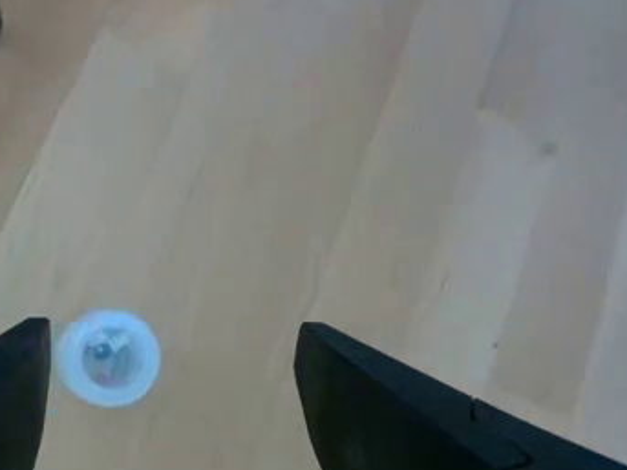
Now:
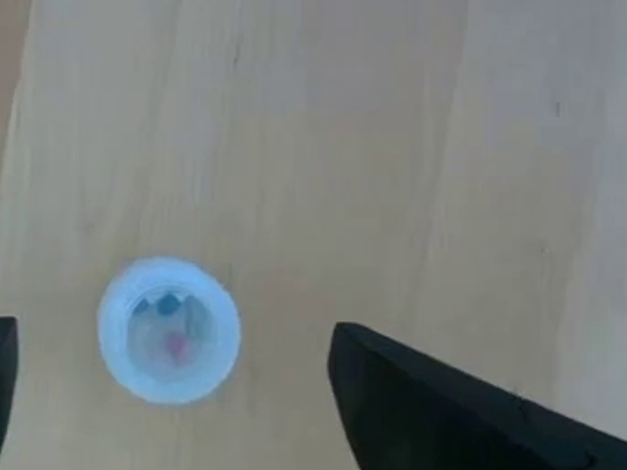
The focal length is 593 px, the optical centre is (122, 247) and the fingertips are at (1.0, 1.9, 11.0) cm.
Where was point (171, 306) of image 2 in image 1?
[121, 338]
